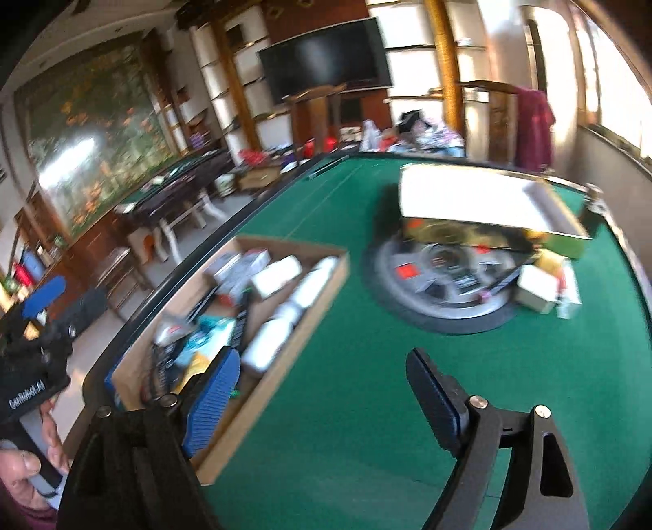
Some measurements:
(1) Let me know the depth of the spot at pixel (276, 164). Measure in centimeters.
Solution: 227.2 centimeters
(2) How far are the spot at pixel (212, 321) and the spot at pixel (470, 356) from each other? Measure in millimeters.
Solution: 281 millimeters
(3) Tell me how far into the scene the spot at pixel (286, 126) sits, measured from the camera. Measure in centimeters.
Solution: 236.7 centimeters
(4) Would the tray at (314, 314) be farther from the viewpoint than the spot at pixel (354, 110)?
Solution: Nope
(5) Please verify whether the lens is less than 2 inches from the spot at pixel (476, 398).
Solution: Nope
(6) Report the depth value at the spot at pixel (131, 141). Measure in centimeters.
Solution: 197.4 centimeters
